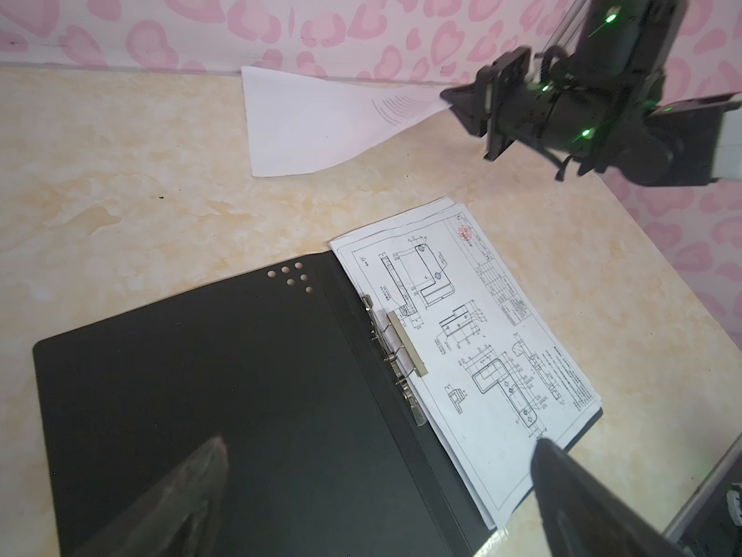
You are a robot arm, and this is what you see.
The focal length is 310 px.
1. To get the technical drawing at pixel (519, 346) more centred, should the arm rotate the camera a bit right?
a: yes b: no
a
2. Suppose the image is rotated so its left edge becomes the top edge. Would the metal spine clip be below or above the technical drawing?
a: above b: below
a
